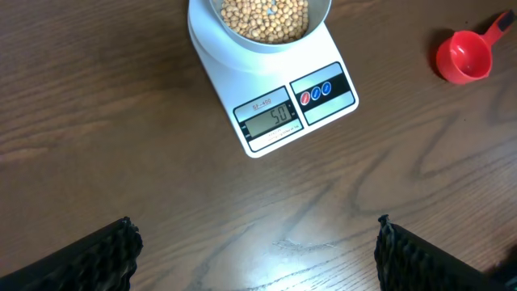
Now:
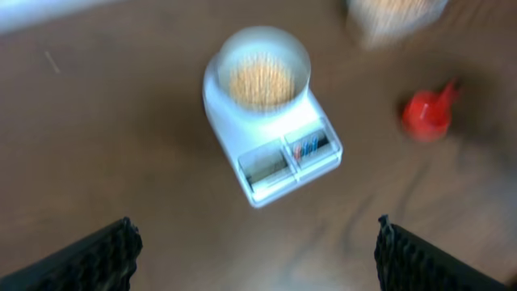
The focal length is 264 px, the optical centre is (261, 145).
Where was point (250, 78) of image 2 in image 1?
[249, 5]
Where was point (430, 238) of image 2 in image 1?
[442, 201]
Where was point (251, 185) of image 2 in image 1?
[249, 141]
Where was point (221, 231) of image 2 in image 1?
[215, 192]
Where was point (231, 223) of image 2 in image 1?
[226, 184]
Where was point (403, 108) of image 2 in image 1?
[435, 50]
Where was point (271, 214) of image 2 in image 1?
[271, 174]
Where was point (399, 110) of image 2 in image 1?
[429, 53]
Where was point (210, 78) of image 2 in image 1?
[197, 0]
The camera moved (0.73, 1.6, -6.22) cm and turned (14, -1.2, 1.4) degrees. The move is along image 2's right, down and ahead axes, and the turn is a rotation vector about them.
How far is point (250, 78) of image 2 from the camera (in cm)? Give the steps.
Match in image 1: (249, 5)
Lens distortion: small
Without the rotation = (249, 5) rotated by (-14, 1.2, -1.4) degrees = (253, 80)
Shift in x = 253 − 250 = 3 px, too small to triangulate
Depth by eye ≈ 37.1 cm
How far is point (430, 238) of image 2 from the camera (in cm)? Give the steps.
Match in image 1: (442, 201)
Lens distortion: small
Without the rotation = (442, 201) rotated by (-14, 1.2, -1.4) degrees = (469, 270)
Shift in x = 469 − 430 = 39 px
Pixels from centre = 469 − 261 = 208 px
Depth = (focal length × move right − pixels from centre × move ahead) ÷ shift = (264 × 0.73 − 208 × (-6.22)) ÷ 39 = (192.72 − (-1293.76)) ÷ 39 = 1486.48 ÷ 39 = 38.1 cm
